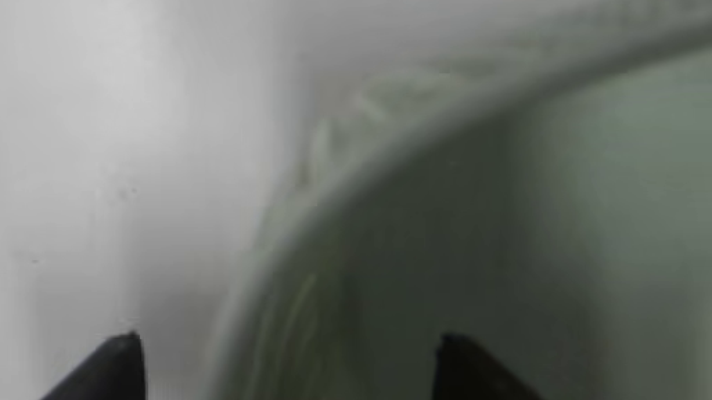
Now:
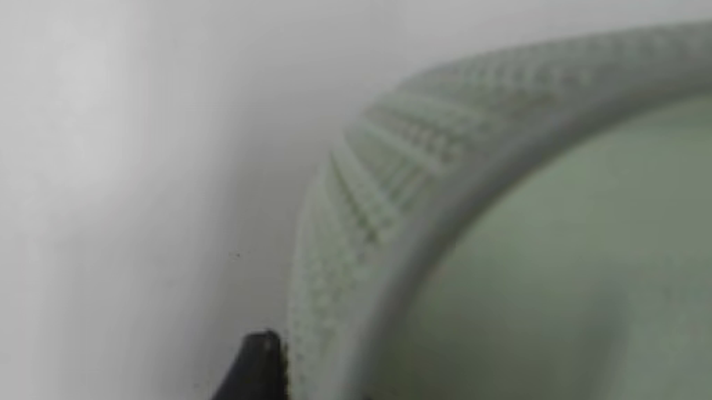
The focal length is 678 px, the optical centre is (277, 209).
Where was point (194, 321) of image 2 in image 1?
[67, 302]
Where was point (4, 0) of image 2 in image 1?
out of view
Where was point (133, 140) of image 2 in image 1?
out of view
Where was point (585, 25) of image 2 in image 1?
out of view
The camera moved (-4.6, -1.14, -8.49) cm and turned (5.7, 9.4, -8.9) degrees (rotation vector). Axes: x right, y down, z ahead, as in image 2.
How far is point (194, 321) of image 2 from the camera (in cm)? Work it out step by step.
In image 1: (67, 302)
Lens distortion: small
With the camera's turn undone = (67, 302) rotated by (-5.7, -9.4, 8.9) degrees = (-86, 335)
Parallax in x = -86 − 194 = -280 px
Pixels from centre = -86 − 277 = -363 px
Depth = (focal length × move right − pixels from centre × move ahead) / parallax = (678 × (-4.6) − (-363) × (-8.49)) / (-280) = (-3118.8 − 3081.87) / (-280) = -6200.67 / (-280) = 22.1 cm
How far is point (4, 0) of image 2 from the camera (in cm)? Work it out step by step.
In image 1: out of view, so can't triangulate
Depth by eye ≈ 19.7 cm
